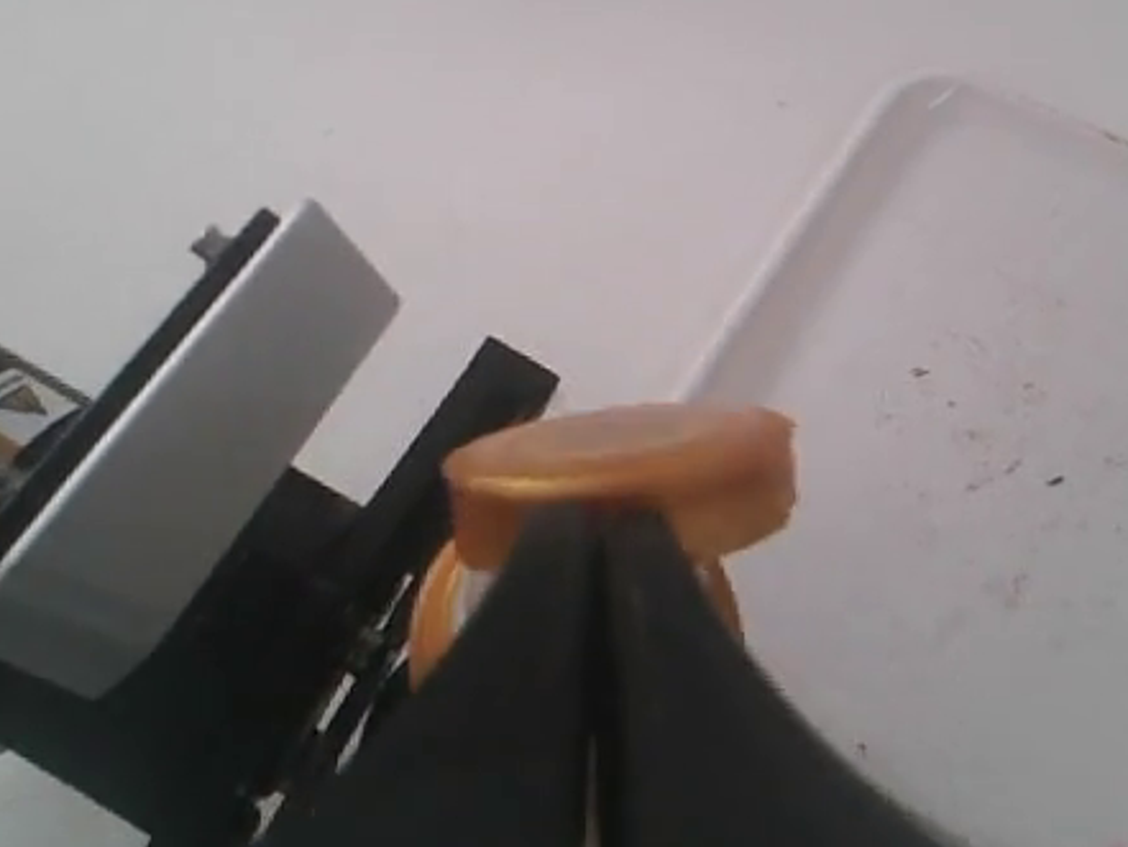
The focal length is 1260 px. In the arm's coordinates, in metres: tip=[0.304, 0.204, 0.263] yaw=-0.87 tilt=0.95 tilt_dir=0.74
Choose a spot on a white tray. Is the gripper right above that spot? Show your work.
White tray: at (1075, 369)
Spot straight below the gripper: below the picture
Error right in the picture ≈ 0.157 m
Error up in the picture ≈ 0.174 m
Picture right, in the arm's axes = (cos(yaw), sin(yaw)) = (cos(-0.87), sin(-0.87)) = (0.645, -0.764)
Picture up, in the arm's axes = (-sin(yaw), cos(yaw)) = (0.764, 0.645)
Move = error right × picture right + error up × picture up = 0.157 × (0.645, -0.764) + 0.174 × (0.764, 0.645) = (0.234, -0.008) m
Goal = tip + move = (0.304, 0.204) + (0.234, -0.008) = (0.538, 0.196) m
Length of the move = √(0.234² + (-0.008)²) = 0.234 m
Lined up (within 0.02 m)? 0.234 ≥ 0.02, so no
